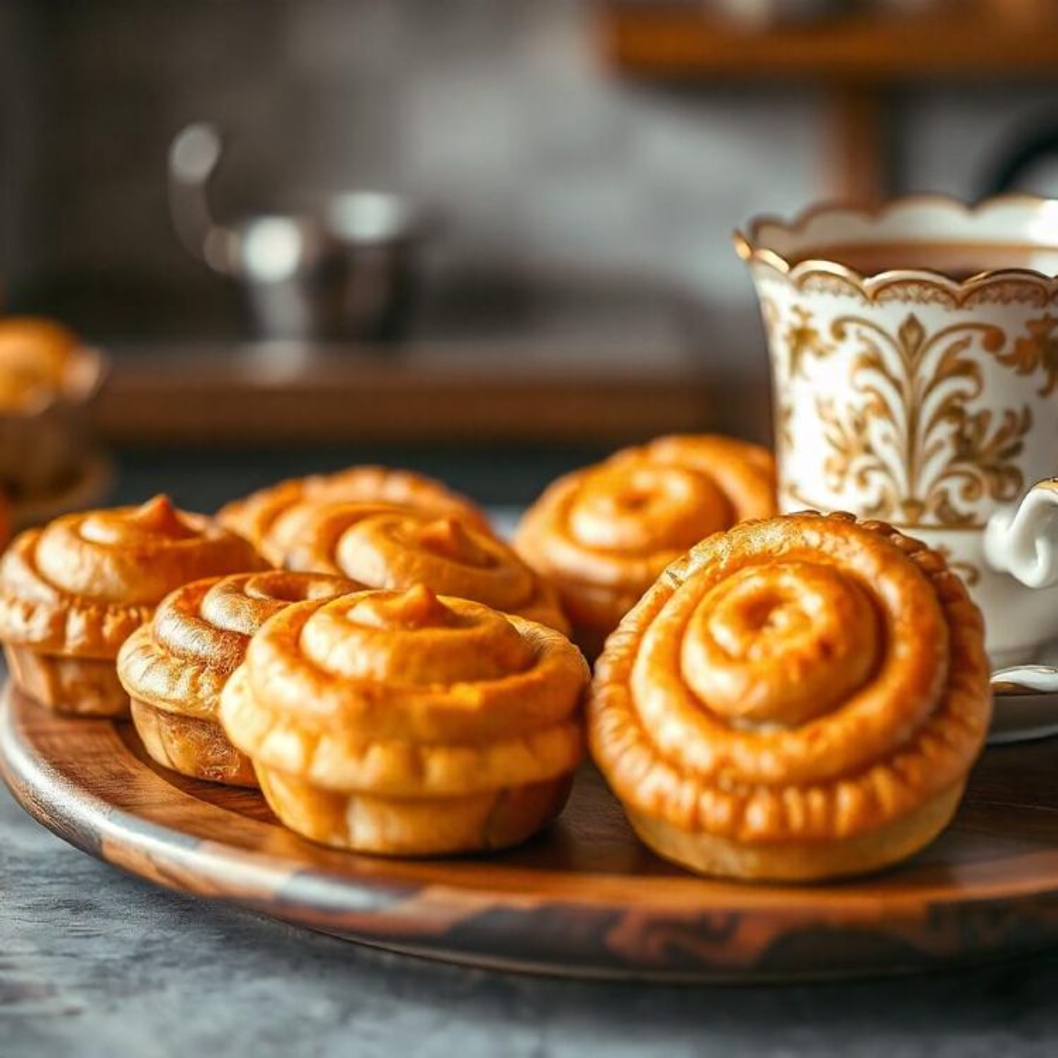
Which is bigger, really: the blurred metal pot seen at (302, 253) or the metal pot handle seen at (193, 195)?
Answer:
blurred metal pot
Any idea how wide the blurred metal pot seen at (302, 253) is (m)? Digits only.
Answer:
0.09
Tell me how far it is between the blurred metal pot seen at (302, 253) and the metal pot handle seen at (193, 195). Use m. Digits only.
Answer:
0.12
